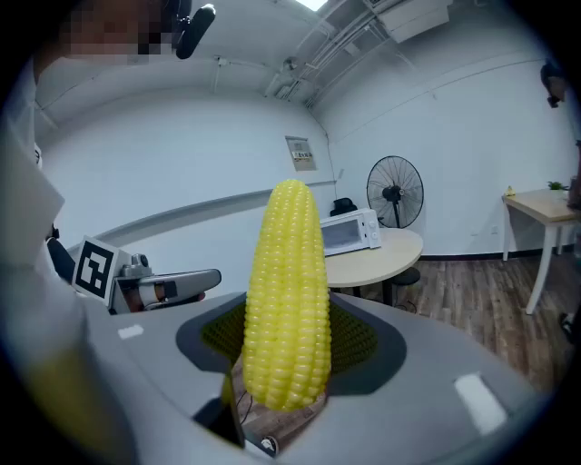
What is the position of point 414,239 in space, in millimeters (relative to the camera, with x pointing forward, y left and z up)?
(728, -809, -70)

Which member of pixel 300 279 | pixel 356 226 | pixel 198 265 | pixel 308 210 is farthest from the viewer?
pixel 198 265

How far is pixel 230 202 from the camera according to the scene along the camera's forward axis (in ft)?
4.645

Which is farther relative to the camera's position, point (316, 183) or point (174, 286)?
point (316, 183)

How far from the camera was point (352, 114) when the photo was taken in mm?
1632

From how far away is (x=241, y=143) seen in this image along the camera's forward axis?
138.5 cm

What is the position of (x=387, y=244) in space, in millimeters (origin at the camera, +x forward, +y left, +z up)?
(815, -643, -109)

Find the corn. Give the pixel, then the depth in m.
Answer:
(285, 291), 0.083 m

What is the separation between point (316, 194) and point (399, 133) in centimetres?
143.2

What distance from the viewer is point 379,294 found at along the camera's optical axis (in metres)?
1.279

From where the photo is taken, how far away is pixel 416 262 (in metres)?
1.476

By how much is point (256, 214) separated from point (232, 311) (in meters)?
1.561

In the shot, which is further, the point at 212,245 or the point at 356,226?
the point at 212,245

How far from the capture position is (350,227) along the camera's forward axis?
110.1 centimetres

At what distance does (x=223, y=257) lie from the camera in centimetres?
133.7

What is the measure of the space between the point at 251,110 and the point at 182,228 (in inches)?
66.97

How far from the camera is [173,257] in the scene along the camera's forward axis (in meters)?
1.071

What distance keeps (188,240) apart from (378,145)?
2.577 metres
